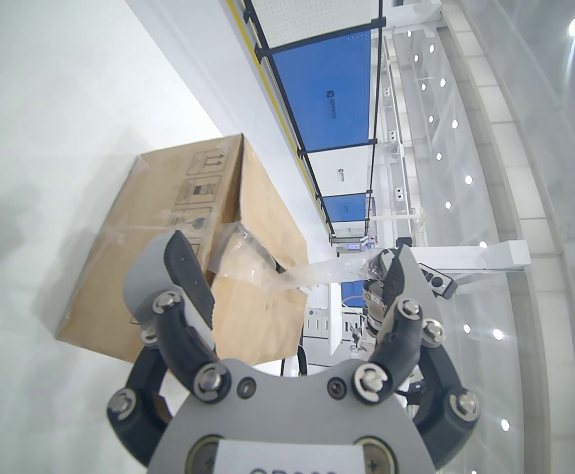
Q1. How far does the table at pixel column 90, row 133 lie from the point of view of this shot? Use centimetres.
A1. 22.9 centimetres

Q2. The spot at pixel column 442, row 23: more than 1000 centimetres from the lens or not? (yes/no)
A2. No

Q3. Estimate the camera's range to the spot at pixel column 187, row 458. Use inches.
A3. 1.8 inches

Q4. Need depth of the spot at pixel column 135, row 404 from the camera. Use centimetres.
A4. 6.2 centimetres

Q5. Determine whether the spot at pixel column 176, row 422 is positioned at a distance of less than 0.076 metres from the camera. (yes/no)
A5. Yes

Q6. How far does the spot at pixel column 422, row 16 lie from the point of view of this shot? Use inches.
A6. 183.3 inches

